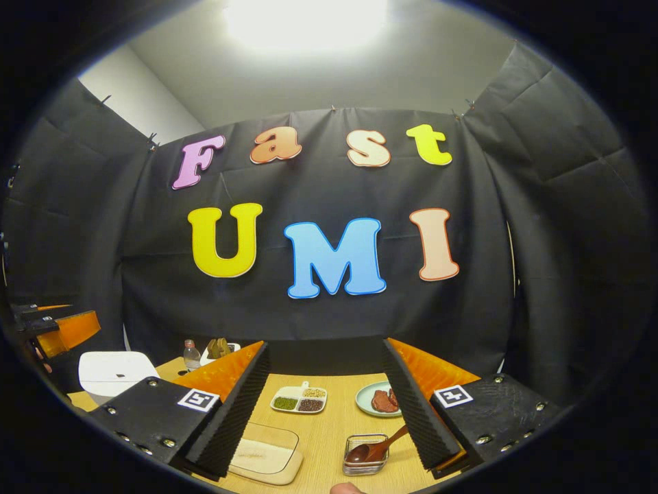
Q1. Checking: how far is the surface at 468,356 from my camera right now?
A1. 64.5cm

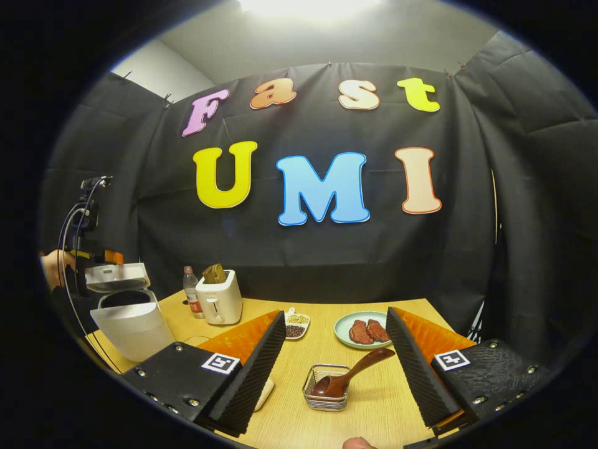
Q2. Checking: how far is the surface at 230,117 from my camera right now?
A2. 84.0cm

